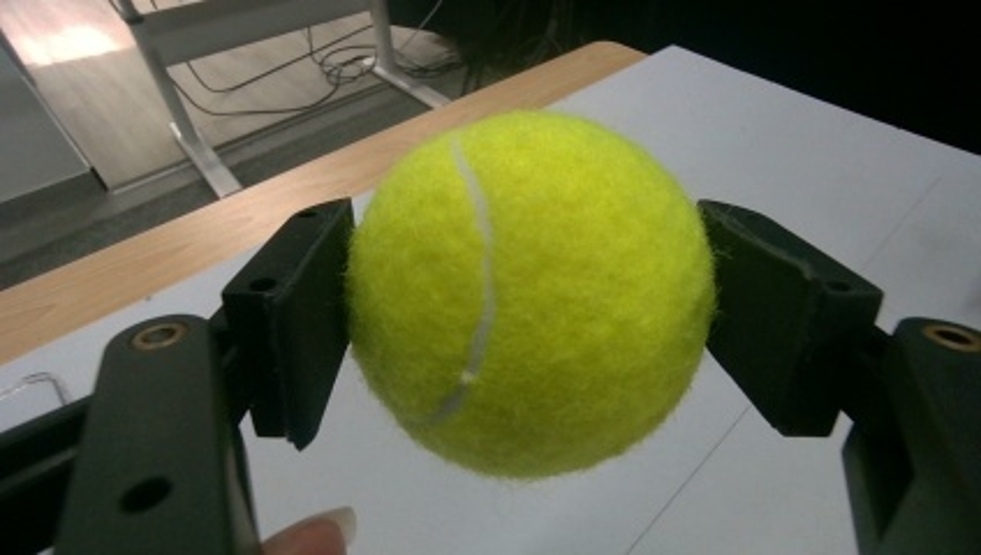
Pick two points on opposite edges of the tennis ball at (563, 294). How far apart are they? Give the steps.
Physical span ≈ 6.8 cm
Endpoints: (348, 294), (713, 294)
Span in pixels = 713 - 348 = 365 px
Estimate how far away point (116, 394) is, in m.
0.063
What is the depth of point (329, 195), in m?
0.435
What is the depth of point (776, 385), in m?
0.084
